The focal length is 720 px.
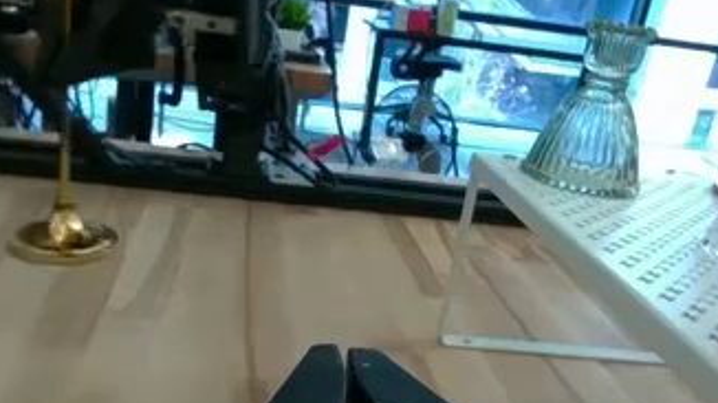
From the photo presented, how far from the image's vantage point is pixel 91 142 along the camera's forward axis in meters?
0.713

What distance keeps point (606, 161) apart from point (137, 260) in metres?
0.357

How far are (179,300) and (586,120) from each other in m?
0.297

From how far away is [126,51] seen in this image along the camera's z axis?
1.413 ft

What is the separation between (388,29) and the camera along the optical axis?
3805 mm

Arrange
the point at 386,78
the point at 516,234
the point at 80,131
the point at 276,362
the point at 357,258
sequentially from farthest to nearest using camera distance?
the point at 386,78 > the point at 516,234 > the point at 80,131 > the point at 357,258 > the point at 276,362

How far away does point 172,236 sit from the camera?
62.4 cm

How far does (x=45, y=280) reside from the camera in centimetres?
50.5

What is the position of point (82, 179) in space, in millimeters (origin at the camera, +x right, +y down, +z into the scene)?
(-287, -23, 723)

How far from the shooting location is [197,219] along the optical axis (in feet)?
2.223

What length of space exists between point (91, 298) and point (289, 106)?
0.331 meters

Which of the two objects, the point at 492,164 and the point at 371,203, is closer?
the point at 492,164

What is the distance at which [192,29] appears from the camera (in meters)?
0.453

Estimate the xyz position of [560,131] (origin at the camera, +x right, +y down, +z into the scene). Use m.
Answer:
(0.116, -0.040, 0.434)

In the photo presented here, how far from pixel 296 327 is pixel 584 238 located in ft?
0.767

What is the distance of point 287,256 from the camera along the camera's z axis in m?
0.622

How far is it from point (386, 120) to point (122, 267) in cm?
344.6

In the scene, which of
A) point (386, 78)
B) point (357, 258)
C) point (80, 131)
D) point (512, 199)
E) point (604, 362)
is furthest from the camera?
point (386, 78)

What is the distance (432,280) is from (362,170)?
0.260 m

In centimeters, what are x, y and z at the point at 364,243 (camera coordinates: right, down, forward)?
(0.4, 4.0, 68.2)

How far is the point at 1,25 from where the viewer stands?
459 mm

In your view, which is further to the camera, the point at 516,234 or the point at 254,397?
the point at 516,234

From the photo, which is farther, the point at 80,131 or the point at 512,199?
the point at 80,131
